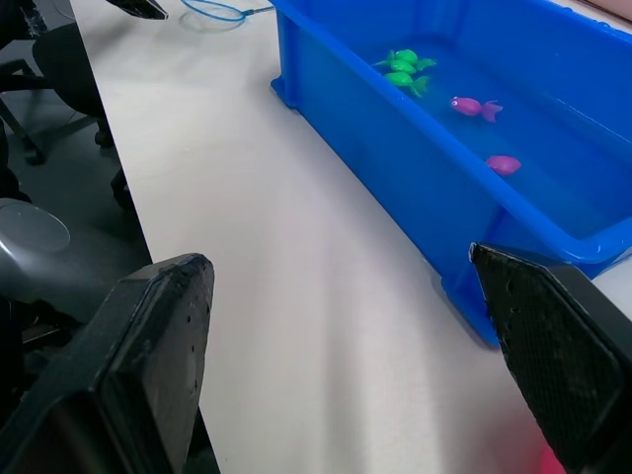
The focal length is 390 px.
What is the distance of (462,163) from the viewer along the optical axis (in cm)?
17.0

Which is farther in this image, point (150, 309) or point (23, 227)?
point (23, 227)

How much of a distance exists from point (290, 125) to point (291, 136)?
0.60 inches

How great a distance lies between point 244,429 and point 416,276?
127 millimetres

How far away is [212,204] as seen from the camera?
26.8cm

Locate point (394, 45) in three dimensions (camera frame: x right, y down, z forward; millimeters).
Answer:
(75, -179, 367)

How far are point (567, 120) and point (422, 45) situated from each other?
0.15m

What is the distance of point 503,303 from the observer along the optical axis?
0.278 feet

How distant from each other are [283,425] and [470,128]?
0.835ft

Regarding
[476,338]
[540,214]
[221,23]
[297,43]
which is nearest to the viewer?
[540,214]

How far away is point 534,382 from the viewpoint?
0.07 meters

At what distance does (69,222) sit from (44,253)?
4.5 cm

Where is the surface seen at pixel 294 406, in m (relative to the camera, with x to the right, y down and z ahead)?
(-0.010, 0.084, 0.186)

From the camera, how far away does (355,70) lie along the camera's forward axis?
0.713 ft

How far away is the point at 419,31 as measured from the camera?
1.212 ft

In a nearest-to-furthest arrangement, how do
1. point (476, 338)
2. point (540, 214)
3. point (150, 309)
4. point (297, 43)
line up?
point (150, 309) → point (540, 214) → point (476, 338) → point (297, 43)

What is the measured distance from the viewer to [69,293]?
0.33 m

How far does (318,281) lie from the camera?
0.756ft

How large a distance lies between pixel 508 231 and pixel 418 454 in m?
0.11

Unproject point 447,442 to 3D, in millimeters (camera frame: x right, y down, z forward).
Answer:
(60, 97, 175)

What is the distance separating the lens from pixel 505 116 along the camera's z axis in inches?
12.46

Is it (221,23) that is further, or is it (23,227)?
(221,23)
